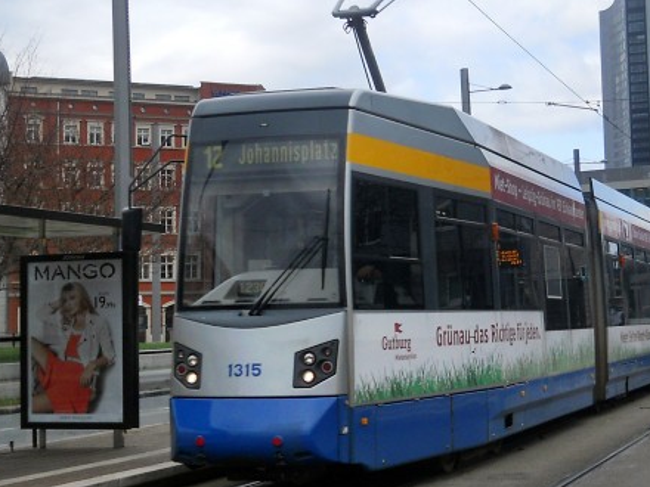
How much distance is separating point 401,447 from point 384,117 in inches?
115

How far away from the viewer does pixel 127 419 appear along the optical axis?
1310cm

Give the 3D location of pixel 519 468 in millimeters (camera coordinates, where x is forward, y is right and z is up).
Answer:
(12498, 2057, -2389)

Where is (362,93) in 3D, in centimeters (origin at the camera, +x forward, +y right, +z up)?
(1038, 33, 131)

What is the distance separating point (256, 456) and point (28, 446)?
6482 millimetres

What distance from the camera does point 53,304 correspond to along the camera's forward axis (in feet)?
45.0

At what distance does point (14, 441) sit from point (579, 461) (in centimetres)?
728

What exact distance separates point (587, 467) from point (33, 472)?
568 centimetres

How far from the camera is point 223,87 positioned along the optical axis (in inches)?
2952

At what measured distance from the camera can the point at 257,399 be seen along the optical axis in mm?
9590

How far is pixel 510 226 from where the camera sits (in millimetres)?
13064

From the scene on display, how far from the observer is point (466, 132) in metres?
12.2

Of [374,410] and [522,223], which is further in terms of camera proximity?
[522,223]

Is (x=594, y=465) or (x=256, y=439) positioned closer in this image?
(x=256, y=439)

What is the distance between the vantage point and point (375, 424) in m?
9.97

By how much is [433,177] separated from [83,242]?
2313cm

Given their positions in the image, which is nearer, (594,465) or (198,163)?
(198,163)

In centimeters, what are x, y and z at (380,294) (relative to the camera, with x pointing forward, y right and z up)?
(1014, 47, -43)

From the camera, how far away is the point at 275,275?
9940 mm

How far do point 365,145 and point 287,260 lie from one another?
1.21 m

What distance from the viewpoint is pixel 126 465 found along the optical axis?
1255 cm
